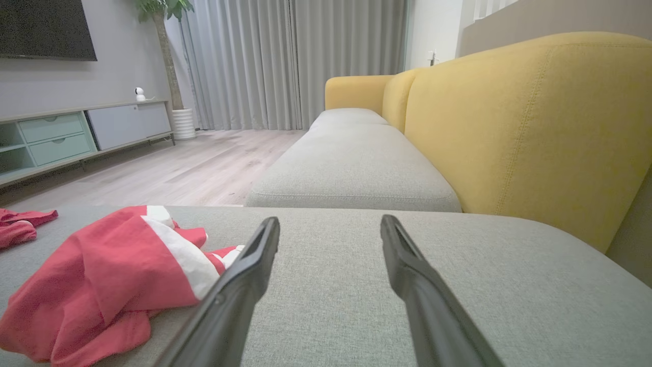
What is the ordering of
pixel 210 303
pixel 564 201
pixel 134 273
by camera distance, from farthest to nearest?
pixel 564 201 → pixel 134 273 → pixel 210 303

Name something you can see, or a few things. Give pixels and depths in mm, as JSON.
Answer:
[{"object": "yellow backrest", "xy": [534, 122], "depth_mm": 467}, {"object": "garment", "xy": [101, 270], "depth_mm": 191}]

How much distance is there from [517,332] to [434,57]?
228.2cm

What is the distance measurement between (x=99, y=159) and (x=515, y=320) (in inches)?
127.53

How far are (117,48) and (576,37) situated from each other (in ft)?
11.39

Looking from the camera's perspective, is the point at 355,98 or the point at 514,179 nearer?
the point at 514,179

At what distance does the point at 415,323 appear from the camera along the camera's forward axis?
0.232ft

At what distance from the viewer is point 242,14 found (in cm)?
320.3

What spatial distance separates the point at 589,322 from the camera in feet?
0.72

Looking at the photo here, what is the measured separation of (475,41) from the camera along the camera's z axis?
4.305 ft

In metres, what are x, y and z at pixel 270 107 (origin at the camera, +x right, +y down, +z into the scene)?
(-0.813, -1.411, 3.662)

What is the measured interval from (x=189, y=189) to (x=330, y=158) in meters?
1.21

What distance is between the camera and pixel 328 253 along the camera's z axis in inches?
12.35

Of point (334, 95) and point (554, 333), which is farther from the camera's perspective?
point (334, 95)

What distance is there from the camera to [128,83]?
2.57 metres

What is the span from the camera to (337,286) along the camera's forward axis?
0.861 feet

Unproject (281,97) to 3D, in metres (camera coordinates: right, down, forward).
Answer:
(-0.644, -1.530, 3.590)

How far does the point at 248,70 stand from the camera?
136.62 inches
